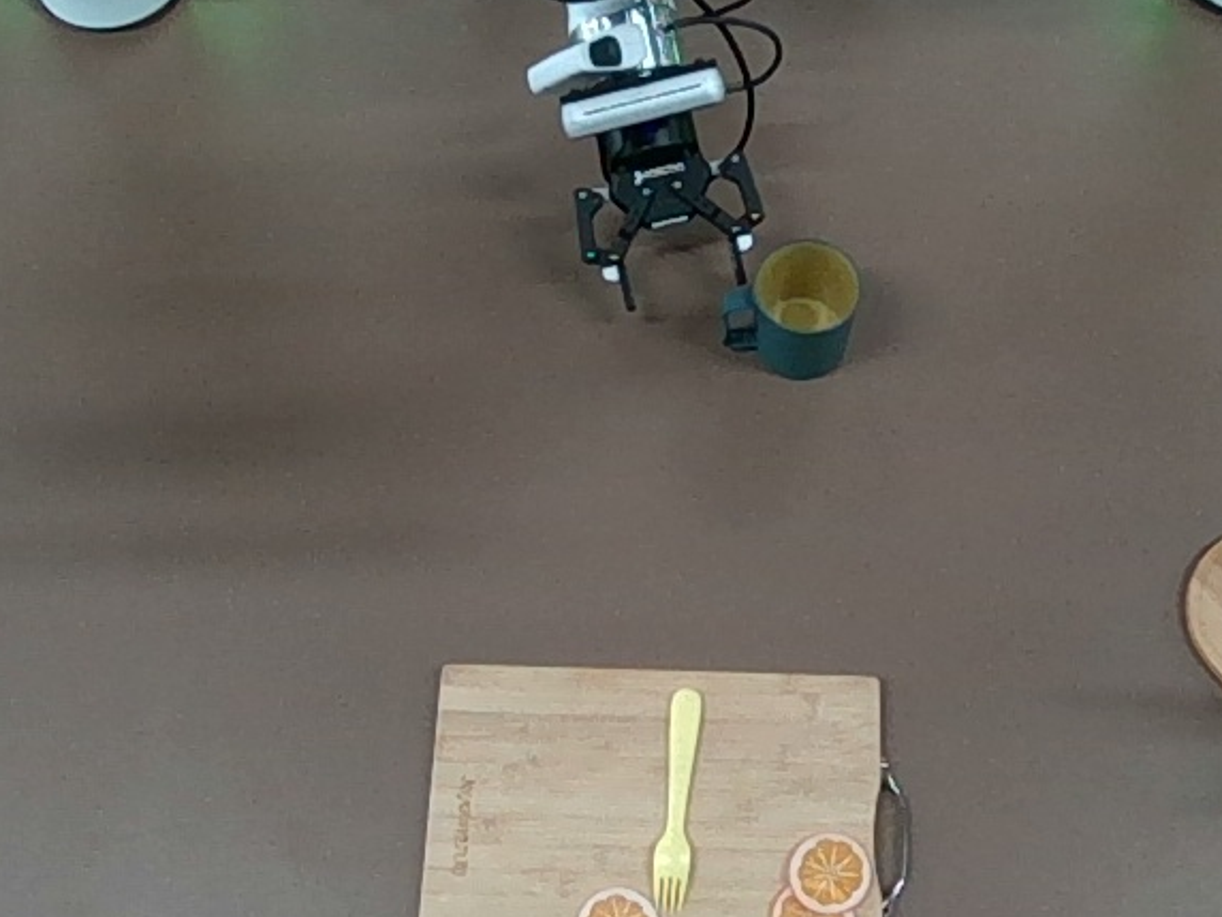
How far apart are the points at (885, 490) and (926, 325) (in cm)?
15.0
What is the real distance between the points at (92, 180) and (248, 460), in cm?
30.9
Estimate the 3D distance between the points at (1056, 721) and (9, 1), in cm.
111.2
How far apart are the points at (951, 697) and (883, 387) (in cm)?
25.7
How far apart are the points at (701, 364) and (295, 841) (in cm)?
48.7
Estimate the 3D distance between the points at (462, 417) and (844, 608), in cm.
34.5
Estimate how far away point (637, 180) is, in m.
1.119
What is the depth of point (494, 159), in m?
1.237
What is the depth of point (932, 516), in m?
1.113
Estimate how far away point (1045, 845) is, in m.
1.025
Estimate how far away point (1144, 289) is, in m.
1.181
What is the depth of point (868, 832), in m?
1.018
